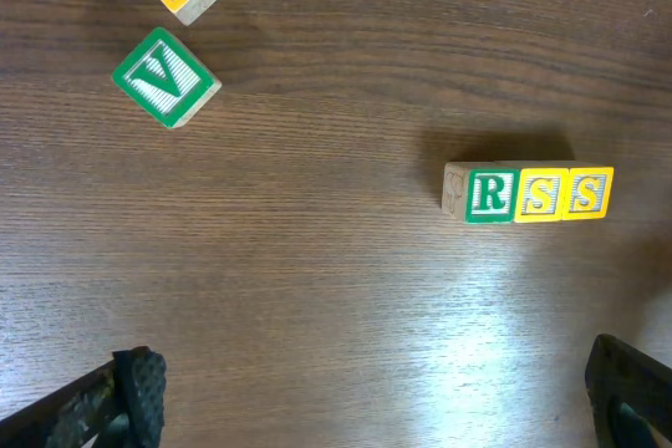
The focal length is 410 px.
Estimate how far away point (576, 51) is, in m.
0.239
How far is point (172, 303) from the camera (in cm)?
22.7
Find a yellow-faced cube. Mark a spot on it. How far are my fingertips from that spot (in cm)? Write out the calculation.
Where the fingertips would meet: pixel (358, 367), depth ~ 9.5 cm
Yellow-faced cube: pixel (590, 181), depth ~ 22.9 cm
Forward = object depth - fingertip depth = 22.9 - 9.5 = 13.4 cm
Right of the fingertips ~ 13.1 cm
Down from the fingertips ~ -5.9 cm
Total distance = sqrt(forward**2 + right**2 + down**2) = sqrt(13.4**2 + 13.1**2 + (-5.9)**2) = 19.6 cm
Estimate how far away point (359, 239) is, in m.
0.241
